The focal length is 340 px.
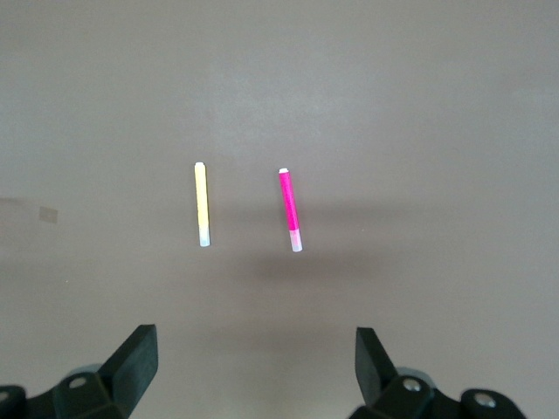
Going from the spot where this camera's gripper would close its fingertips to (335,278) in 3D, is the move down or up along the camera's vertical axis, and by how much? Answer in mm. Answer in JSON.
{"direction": "down", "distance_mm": 50}

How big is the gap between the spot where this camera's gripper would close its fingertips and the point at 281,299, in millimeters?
407

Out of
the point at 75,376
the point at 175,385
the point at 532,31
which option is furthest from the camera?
the point at 175,385

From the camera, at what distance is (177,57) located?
50.3 centimetres

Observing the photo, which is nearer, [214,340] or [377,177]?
[377,177]

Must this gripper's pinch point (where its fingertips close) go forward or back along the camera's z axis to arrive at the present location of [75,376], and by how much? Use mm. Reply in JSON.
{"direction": "back", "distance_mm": 57}

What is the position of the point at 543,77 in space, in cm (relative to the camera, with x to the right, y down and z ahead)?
(38.5, -19.7, 49.3)

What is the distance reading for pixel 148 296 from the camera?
1.857 feet

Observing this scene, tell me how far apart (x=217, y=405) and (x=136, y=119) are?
19.92 inches

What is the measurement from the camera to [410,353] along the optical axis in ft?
1.872

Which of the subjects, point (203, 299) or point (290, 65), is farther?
point (203, 299)

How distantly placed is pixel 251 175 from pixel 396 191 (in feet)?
0.751

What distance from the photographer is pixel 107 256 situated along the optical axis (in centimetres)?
55.7

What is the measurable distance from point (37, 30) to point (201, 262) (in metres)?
0.427

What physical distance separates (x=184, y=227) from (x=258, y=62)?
11.02 inches

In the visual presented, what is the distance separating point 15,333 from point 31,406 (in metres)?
0.638

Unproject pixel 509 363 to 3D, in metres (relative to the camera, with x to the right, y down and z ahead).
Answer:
(0.387, 0.260, 0.569)

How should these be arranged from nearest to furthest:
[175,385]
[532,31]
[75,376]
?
[75,376] < [532,31] < [175,385]

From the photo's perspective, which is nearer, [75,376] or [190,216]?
[75,376]

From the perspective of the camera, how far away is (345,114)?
510 mm

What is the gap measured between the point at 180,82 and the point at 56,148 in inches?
8.90

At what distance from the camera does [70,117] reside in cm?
52.1

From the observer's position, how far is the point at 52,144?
0.529m

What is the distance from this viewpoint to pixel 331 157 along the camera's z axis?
1.711 ft

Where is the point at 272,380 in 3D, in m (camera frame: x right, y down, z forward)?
(-0.017, 0.295, 0.585)

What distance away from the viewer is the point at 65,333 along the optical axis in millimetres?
581

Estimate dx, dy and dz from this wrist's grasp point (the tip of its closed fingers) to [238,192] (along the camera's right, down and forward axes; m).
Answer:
(-0.057, -0.089, 0.370)
